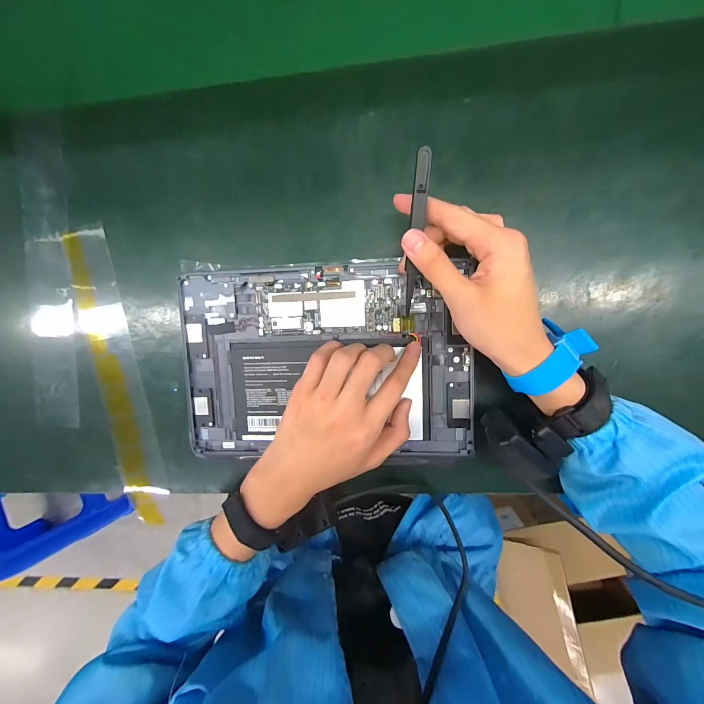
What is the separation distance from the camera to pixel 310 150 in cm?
29.6

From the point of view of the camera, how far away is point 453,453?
0.932ft

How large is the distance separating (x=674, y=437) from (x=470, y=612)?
0.729ft

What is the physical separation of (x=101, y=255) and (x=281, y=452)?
270 mm

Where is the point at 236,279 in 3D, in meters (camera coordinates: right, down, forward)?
(-0.101, -0.064, 0.286)

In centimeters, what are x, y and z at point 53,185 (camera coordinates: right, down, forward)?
(-29.5, -16.4, 32.1)

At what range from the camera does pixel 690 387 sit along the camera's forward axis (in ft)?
0.927

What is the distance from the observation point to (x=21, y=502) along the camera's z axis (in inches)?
45.89

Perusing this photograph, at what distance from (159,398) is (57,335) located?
0.124 m

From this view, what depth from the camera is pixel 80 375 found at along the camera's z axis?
0.342 metres

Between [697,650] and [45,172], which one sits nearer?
[697,650]

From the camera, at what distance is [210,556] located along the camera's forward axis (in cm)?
27.8

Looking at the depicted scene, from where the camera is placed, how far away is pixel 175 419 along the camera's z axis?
33.6 cm

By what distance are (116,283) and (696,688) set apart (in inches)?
21.56

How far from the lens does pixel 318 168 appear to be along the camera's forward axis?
298mm

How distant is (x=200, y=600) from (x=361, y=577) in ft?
0.557

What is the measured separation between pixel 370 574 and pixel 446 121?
0.452m

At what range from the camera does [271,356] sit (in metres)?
0.293

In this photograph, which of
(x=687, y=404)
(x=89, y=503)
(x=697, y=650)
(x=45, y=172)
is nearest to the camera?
(x=697, y=650)

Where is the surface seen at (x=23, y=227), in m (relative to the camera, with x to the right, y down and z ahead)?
(-0.330, -0.125, 0.326)

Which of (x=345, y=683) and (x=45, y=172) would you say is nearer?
(x=345, y=683)

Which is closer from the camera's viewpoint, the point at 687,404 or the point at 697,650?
the point at 697,650

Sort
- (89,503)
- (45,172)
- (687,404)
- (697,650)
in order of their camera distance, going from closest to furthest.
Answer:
(697,650) < (687,404) < (45,172) < (89,503)
